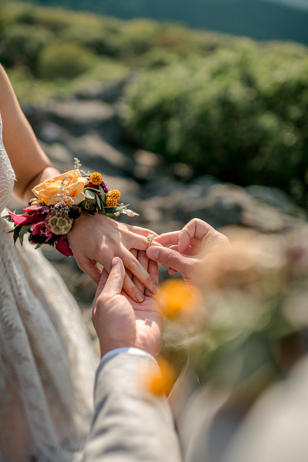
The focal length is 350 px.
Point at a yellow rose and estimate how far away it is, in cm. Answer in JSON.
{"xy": [69, 188], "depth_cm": 47.3}
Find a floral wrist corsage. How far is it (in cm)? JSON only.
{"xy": [65, 208], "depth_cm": 48.4}
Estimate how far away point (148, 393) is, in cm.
26.9
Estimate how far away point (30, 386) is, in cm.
50.2
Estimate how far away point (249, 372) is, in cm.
21.1
